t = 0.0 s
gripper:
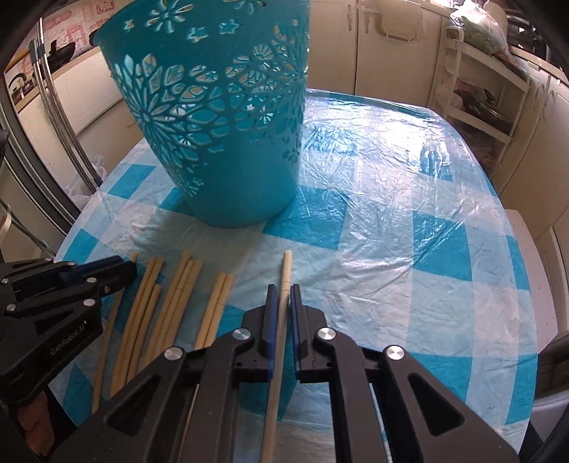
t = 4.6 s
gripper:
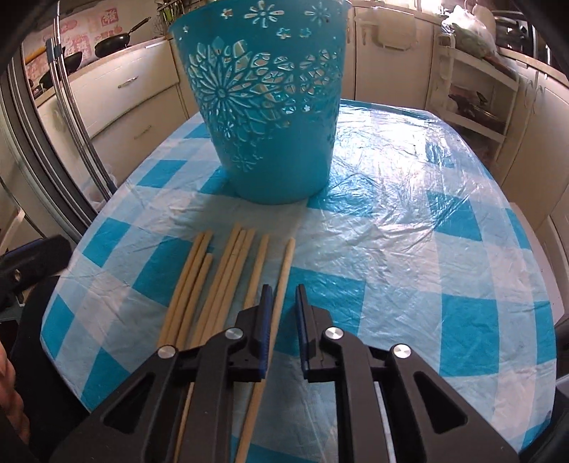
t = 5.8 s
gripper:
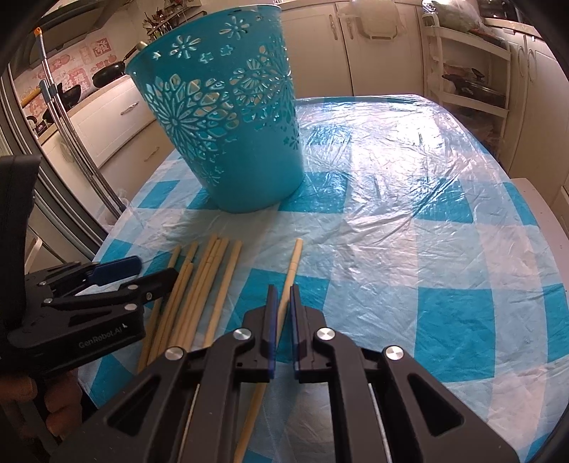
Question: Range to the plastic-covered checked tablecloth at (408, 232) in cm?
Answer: Around 13.7 centimeters.

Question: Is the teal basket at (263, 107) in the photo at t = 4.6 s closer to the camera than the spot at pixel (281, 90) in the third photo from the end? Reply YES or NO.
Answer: NO.

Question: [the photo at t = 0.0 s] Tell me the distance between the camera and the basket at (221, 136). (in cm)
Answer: Around 9.4 centimeters.

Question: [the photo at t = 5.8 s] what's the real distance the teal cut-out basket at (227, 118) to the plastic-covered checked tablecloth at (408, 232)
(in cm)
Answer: Around 14.4 centimeters.

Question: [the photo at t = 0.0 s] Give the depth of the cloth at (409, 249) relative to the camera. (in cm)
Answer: Around 13.9 centimeters.

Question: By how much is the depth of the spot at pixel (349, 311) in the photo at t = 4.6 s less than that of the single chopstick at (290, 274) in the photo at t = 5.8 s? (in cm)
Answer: 2.0 centimeters.

